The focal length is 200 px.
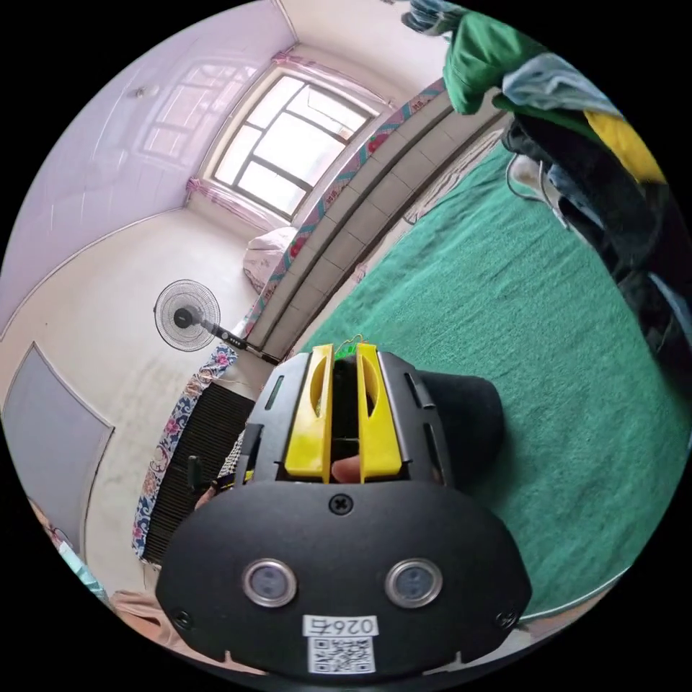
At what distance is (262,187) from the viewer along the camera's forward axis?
10.361 ft

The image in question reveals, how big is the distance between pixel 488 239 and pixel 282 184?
4.531 meters

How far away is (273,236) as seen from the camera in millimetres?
2957

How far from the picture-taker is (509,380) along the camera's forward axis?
224 millimetres

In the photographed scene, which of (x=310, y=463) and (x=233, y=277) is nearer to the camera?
(x=310, y=463)

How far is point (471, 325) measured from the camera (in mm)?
319

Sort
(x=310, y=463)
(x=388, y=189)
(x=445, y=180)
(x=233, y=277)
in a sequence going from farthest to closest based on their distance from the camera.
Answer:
(x=233, y=277), (x=388, y=189), (x=445, y=180), (x=310, y=463)

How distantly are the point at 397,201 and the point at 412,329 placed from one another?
151.6cm

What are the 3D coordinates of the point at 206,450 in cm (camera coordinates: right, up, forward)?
(-126.1, -85.8, 141.0)

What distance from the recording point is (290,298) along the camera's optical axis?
1954 mm

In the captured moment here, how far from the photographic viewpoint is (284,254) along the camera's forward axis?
1650 millimetres

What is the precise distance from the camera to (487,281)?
1.055 feet

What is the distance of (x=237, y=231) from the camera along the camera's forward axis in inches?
135.81

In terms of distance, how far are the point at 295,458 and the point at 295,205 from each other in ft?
15.607

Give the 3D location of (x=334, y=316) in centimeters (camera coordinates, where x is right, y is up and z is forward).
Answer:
(-7.6, 17.5, 97.0)

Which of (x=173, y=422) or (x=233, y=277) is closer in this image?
(x=173, y=422)

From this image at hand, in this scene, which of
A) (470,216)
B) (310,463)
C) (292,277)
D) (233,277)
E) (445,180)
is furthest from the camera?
(233,277)

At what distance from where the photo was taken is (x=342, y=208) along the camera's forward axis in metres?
1.415

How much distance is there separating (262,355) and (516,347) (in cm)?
217.2

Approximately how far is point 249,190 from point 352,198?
3509 millimetres

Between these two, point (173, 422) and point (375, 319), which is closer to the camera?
point (375, 319)

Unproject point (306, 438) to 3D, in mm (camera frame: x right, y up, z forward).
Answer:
(-16, -32, 70)

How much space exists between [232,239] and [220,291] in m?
1.571
